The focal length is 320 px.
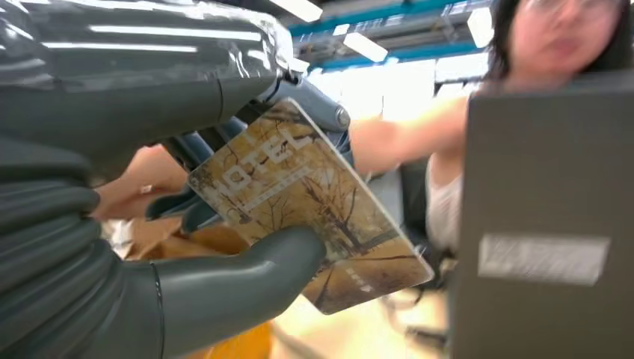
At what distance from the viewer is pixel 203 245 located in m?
0.292

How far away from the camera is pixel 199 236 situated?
0.292m

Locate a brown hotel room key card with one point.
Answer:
(298,202)
